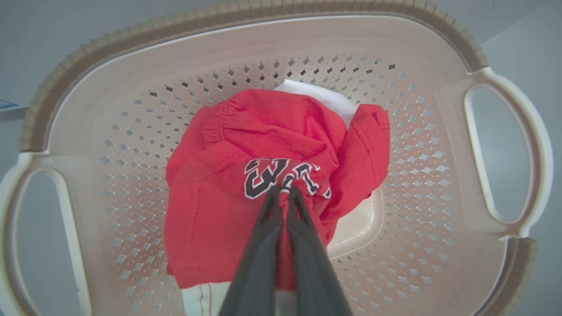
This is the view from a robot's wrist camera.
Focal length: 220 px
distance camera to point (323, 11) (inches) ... 5.3
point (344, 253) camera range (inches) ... 11.8
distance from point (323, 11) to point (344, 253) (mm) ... 283
